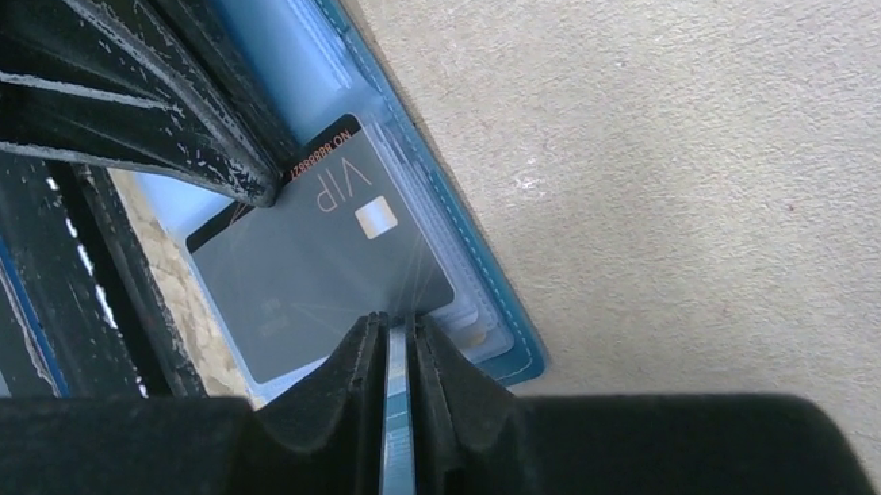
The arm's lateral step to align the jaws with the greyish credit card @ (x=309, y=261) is 2.5 centimeters left.
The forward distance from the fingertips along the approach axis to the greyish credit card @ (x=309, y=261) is 3.2 centimeters.
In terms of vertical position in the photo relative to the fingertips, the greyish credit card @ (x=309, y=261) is further up.
